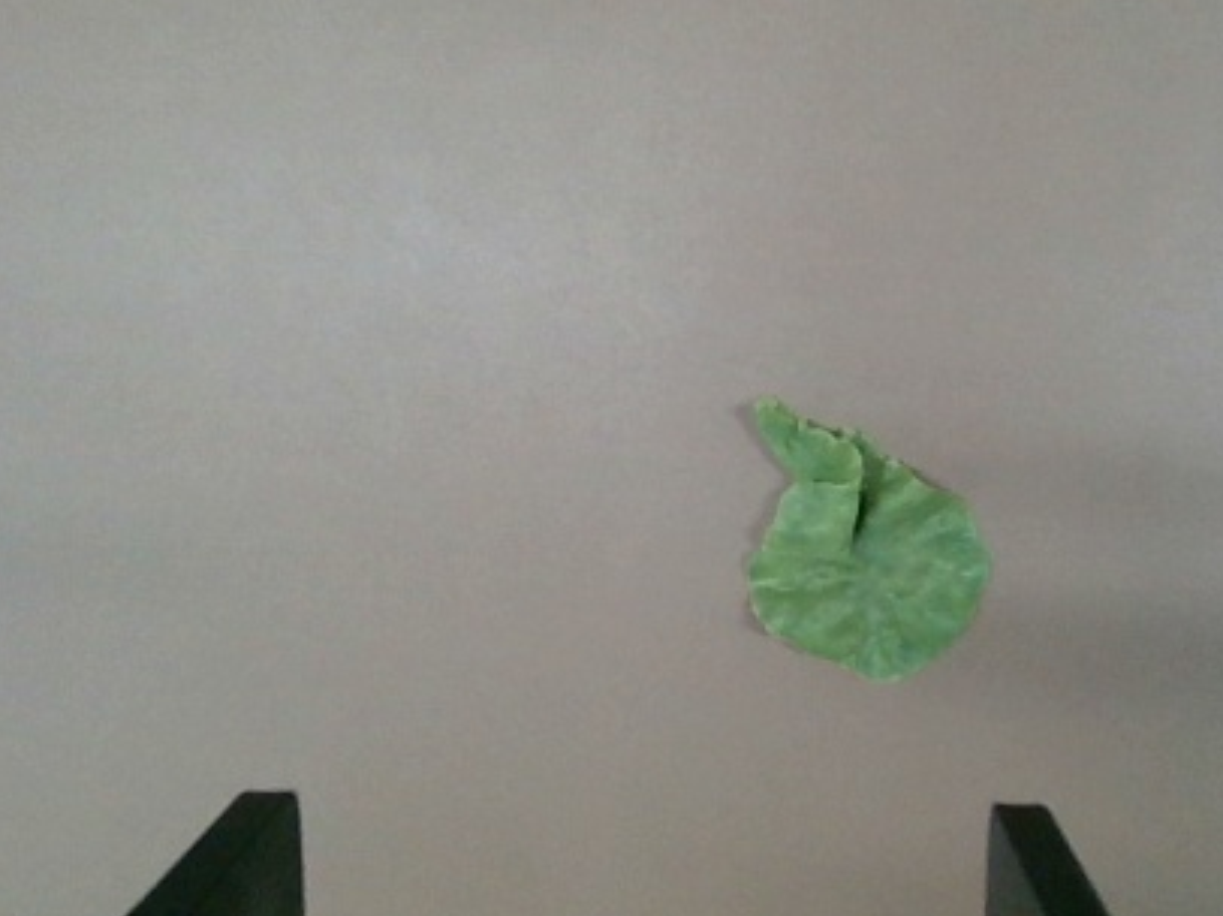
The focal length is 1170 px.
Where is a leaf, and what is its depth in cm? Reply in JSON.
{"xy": [869, 570], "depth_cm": 57.2}
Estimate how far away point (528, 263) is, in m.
0.576
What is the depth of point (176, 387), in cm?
58.8
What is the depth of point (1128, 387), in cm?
56.4
